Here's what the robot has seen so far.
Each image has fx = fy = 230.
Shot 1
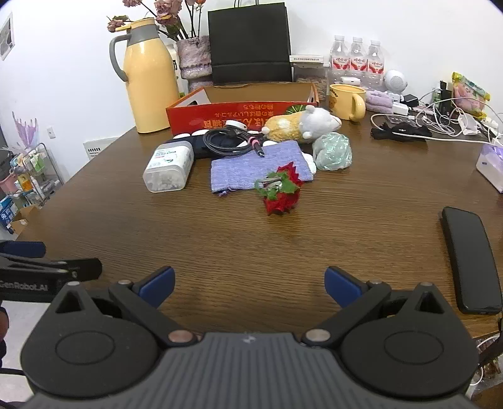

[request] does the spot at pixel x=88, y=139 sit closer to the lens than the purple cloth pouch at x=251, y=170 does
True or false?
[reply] False.
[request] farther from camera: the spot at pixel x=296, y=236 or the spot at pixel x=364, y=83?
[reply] The spot at pixel x=364, y=83.
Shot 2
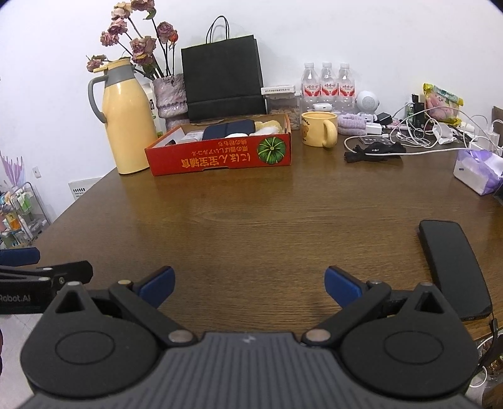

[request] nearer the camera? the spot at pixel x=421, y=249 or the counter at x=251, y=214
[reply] The spot at pixel x=421, y=249.
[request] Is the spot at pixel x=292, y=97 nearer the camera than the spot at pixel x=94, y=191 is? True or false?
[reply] False.
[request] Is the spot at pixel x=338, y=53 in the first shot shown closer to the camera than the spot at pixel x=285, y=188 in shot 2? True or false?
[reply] False.
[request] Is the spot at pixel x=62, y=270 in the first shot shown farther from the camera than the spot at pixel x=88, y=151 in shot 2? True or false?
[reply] False.
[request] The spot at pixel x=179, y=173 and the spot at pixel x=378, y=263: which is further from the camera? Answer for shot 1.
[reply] The spot at pixel x=179, y=173.
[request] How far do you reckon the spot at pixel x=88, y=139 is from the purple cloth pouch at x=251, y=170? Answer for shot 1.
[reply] Approximately 130.5 centimeters.
